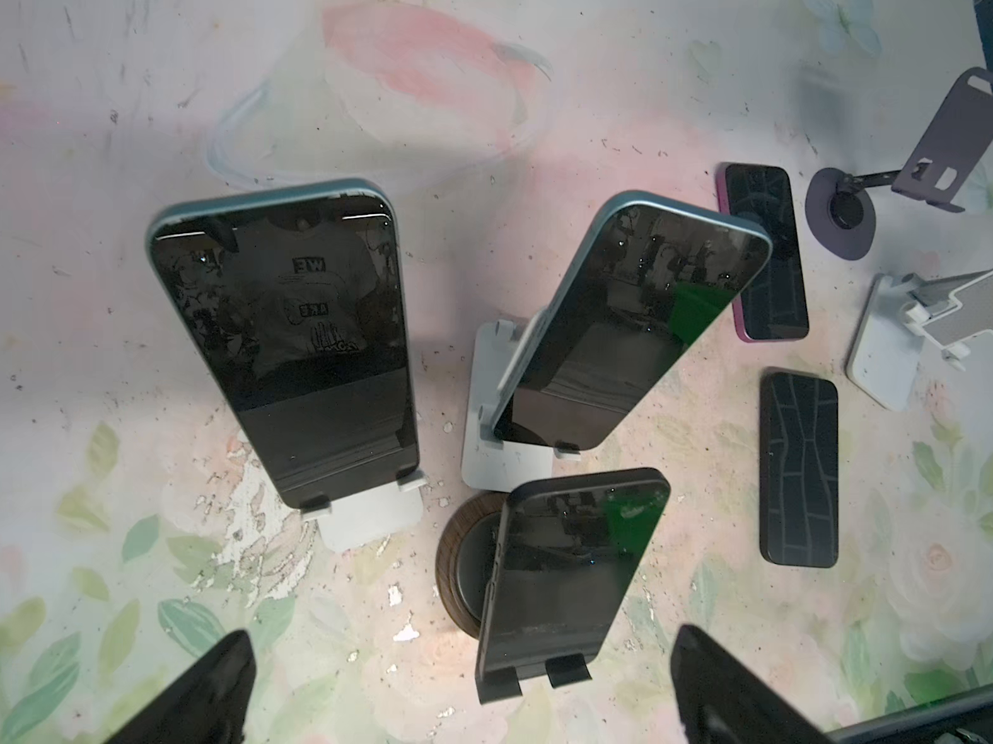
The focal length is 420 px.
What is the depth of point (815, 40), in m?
0.43
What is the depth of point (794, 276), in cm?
37.5
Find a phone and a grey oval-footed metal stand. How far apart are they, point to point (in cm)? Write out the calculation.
Phone: at (276, 267), depth ≈ 13.0 cm
Grey oval-footed metal stand: at (949, 152), depth ≈ 32.7 cm
Gap in the image plane ≈ 45.4 cm
Depth gap = 32.7 − 13.0 = 19.7 cm
Total distance = √(gap in the image plane² + depth gap²) = √(45.4² + 19.7²) = 49.5 cm
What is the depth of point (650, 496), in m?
0.17
